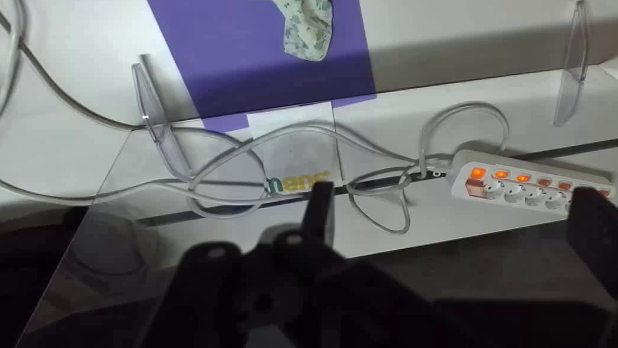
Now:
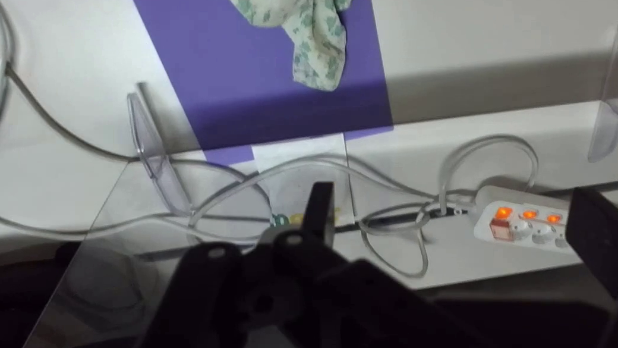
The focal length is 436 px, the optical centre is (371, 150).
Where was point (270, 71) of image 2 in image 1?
[263, 43]
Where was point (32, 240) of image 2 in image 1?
[41, 206]
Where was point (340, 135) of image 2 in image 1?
[328, 103]
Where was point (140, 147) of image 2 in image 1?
[145, 115]
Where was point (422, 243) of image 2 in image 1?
[404, 203]
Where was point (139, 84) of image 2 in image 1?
[142, 56]
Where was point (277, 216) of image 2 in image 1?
[270, 180]
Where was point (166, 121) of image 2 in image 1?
[166, 90]
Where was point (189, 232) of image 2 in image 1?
[189, 195]
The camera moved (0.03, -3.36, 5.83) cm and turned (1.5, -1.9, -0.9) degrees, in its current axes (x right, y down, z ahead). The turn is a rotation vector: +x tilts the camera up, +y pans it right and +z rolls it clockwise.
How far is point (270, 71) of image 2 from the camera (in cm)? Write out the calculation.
Same point in image 1: (263, 43)
Lens distortion: small
With the camera's turn undone = (263, 43) rotated by (-1.5, 1.9, 0.9) degrees = (280, 54)
Disparity in y = 54 − 71 = -17 px
Pixels from centre = 54 − 150 = -96 px
Depth = (focal length × move down − pixels from centre × move ahead) / disparity = (436 × (-3.36) − (-96) × 5.83) / (-17) = (-1464.96 − (-559.68)) / (-17) = -905.28 / (-17) = 53.3 cm
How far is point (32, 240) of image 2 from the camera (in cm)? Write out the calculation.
Same point in image 1: (41, 206)
Lens distortion: small
With the camera's turn undone = (41, 206) rotated by (-1.5, 1.9, 0.9) degrees = (61, 211)
Disparity in x = 61 − 32 = 29 px
Pixels from centre = 61 − 371 = -310 px
Depth = (focal length × move right − pixels from centre × move ahead) / disparity = (436 × 0.03 − (-310) × 5.83) / 29 = (13.08 − (-1807.3)) / 29 = 1820.38 / 29 = 62.8 cm
